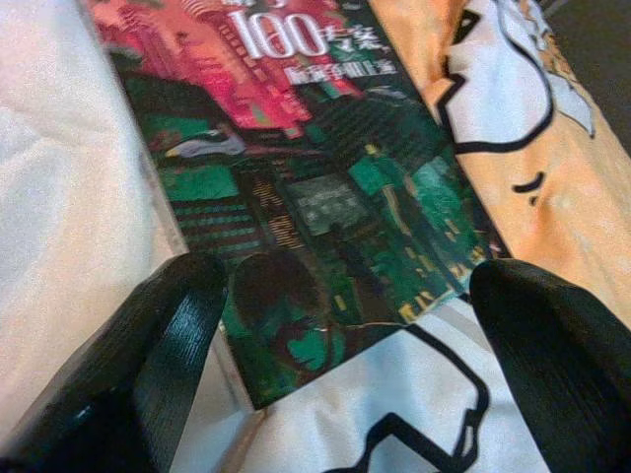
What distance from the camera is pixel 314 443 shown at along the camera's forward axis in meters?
0.125

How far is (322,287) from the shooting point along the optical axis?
0.141 meters

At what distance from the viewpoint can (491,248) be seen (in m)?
0.186

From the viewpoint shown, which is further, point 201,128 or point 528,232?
point 528,232

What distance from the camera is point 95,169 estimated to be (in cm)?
12.1

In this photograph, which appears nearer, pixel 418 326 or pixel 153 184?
pixel 153 184

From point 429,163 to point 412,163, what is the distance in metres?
0.010

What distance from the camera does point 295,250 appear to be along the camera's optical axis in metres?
0.141

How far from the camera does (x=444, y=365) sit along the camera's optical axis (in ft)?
0.507

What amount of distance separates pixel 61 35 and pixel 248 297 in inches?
4.18

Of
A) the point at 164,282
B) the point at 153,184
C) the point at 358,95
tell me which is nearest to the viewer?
the point at 164,282

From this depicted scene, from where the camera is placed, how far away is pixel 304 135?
6.37 inches

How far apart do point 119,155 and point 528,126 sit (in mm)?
215

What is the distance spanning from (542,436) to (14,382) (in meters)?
0.116

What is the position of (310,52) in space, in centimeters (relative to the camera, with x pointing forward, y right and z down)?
(18.0, -0.5, -8.3)

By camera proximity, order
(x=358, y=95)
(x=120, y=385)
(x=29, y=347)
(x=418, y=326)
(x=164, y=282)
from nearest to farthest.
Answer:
(x=120, y=385), (x=164, y=282), (x=29, y=347), (x=418, y=326), (x=358, y=95)

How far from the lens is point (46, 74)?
0.124 metres

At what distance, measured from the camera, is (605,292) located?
207 mm

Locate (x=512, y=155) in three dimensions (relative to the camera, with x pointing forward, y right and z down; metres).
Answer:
(0.218, 0.104, -0.044)

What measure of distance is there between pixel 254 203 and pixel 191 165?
25 mm

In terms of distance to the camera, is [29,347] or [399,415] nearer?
[29,347]

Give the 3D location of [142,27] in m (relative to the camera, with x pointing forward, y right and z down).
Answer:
(0.146, -0.065, -0.077)

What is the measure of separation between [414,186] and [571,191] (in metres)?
0.117
